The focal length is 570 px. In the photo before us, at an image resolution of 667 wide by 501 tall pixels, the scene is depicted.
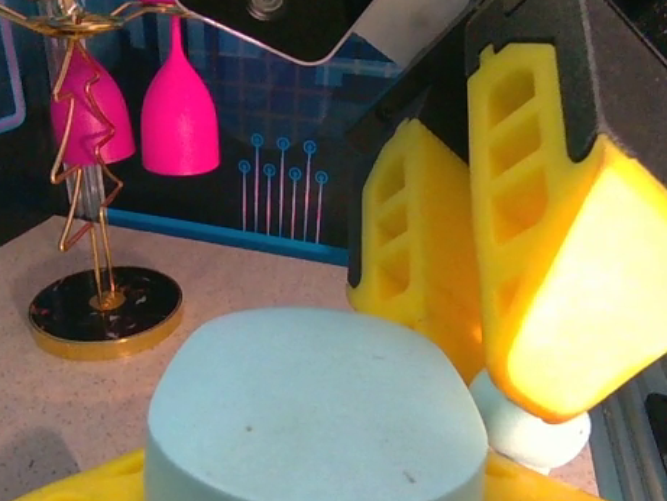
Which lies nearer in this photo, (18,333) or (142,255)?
(18,333)

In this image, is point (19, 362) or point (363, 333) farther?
point (19, 362)

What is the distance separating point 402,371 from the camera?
2.83 inches

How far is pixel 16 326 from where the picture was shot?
56.1 centimetres

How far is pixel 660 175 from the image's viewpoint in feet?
0.272

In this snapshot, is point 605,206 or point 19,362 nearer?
point 605,206

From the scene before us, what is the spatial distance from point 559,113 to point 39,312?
575mm

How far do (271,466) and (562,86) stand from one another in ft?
0.238

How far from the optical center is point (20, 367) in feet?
1.662

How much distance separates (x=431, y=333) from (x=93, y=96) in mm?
563

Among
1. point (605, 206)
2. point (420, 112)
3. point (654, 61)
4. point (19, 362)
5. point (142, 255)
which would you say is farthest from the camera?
point (142, 255)

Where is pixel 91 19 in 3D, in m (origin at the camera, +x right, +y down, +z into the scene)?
(-0.192, -0.183, 0.442)

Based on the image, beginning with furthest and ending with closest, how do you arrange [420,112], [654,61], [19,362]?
[19,362] → [420,112] → [654,61]

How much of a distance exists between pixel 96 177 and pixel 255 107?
221mm

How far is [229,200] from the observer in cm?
80.7

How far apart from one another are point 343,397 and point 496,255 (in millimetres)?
40

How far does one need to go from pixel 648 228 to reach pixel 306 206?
0.704m

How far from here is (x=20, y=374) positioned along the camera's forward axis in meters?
0.496

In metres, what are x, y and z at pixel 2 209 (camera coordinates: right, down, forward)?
(-0.432, -0.054, 0.710)

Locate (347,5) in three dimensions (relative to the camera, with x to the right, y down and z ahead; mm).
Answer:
(3, -55, 128)

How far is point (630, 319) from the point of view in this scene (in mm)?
83

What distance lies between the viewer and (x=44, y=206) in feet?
2.570

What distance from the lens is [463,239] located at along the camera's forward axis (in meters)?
0.114
